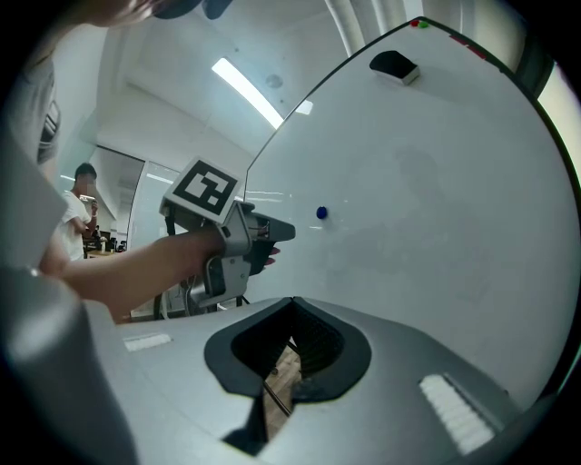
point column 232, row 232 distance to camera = 13.9 centimetres.
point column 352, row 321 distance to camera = 6.5 centimetres.
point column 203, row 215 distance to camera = 11.8 centimetres.
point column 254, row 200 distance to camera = 72.5 centimetres.
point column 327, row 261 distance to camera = 29.5 centimetres.
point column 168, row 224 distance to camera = 13.1 centimetres.
